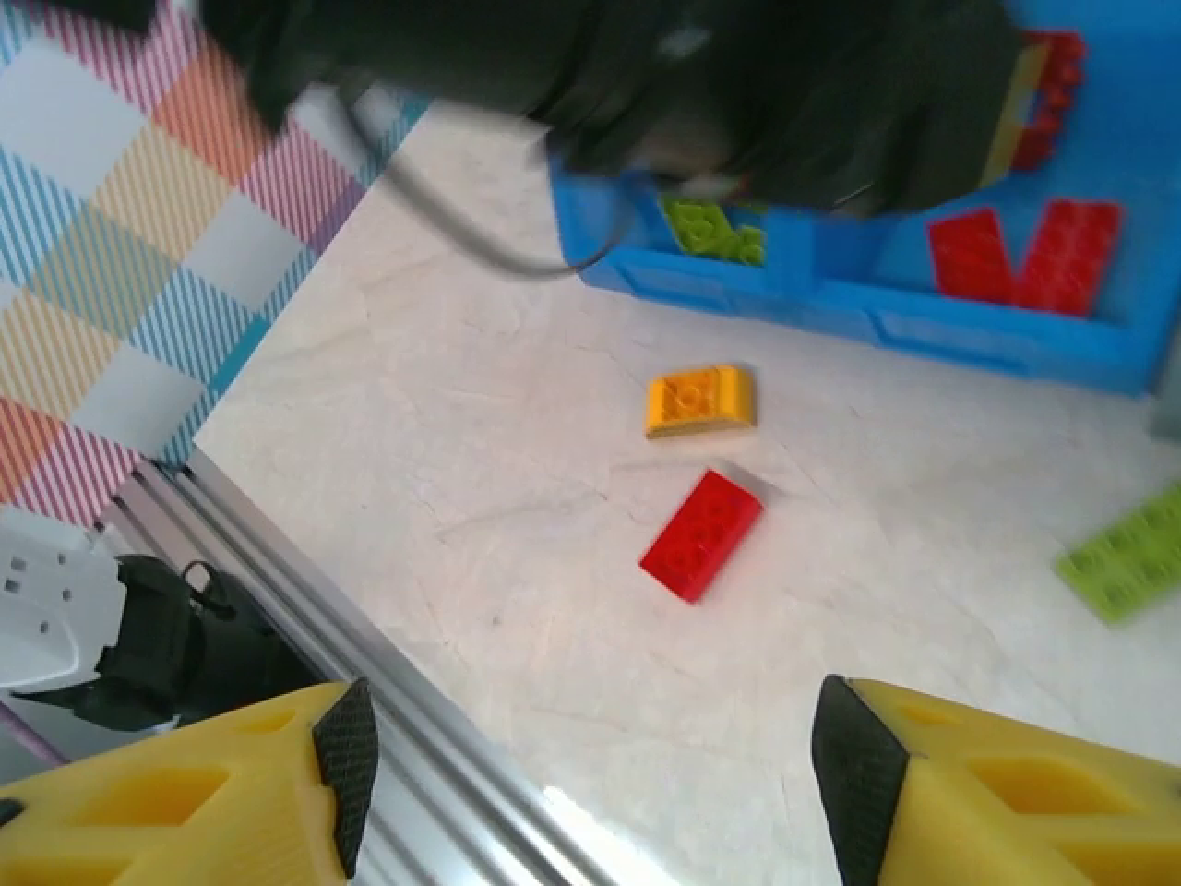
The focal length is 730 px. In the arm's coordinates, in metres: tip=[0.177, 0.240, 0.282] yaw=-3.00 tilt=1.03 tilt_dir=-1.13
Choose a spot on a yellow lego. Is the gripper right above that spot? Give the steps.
Yellow lego: pixel (711, 397)
Where the gripper would land: (874, 801)
Gap right in the picture ≈ -0.047 m
Gap up in the picture ≈ 0.204 m
Picture right, in the arm's axes = (cos(yaw), sin(yaw)) = (cos(-3.00), sin(-3.00)) = (-0.990, -0.141)
Picture up, in the arm's axes = (-sin(yaw), cos(yaw)) = (0.141, -0.990)
Move = gap right * picture right + gap up * picture up = -0.047 * (-0.990, -0.141) + 0.204 * (0.141, -0.990) = (0.075, -0.195) m
Goal = tip + move = (0.177, 0.240) + (0.075, -0.195) = (0.252, 0.045) m
Length of the move = sqrt(0.075^2 + (-0.195)^2) = 0.209 m
Lined up (within 0.02 m)? 0.209 >= 0.02, so no
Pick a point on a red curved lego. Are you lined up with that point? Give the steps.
Red curved lego: pixel (720, 512)
Where the gripper would land: (874, 801)
Gap right in the picture ≈ -0.048 m
Gap up in the picture ≈ 0.134 m
Picture right, in the arm's axes = (cos(yaw), sin(yaw)) = (cos(-3.00), sin(-3.00)) = (-0.990, -0.141)
Picture up, in the arm's axes = (-sin(yaw), cos(yaw)) = (0.141, -0.990)
Move = gap right * picture right + gap up * picture up = -0.048 * (-0.990, -0.141) + 0.134 * (0.141, -0.990) = (0.066, -0.126) m
Goal = tip + move = (0.177, 0.240) + (0.066, -0.126) = (0.243, 0.114) m
Length of the move = sqrt(0.066^2 + (-0.126)^2) = 0.142 m
Lined up (within 0.02 m)? 0.142 >= 0.02, so no
